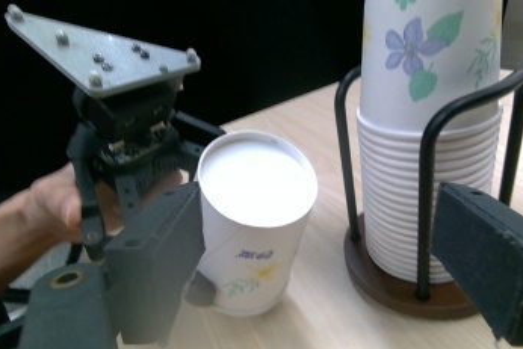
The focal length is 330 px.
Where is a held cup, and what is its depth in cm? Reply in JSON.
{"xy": [253, 219], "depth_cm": 13.2}
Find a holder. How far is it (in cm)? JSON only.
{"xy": [425, 200], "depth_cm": 15.3}
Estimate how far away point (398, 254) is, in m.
0.20
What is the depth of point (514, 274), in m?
0.07
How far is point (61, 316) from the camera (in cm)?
5.1
